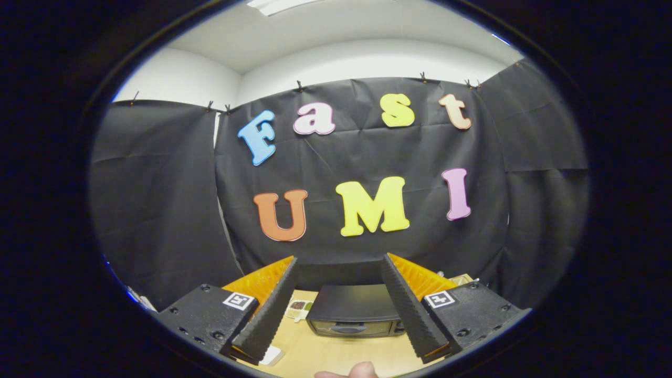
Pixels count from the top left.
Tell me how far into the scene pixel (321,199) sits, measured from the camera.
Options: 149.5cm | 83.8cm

83.8cm

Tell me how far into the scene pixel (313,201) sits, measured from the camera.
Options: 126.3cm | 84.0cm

84.0cm

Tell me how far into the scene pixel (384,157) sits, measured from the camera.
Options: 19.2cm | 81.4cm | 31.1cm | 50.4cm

81.4cm

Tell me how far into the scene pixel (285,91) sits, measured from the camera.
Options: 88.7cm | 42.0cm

88.7cm

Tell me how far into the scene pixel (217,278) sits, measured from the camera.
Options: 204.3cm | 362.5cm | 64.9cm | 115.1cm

64.9cm

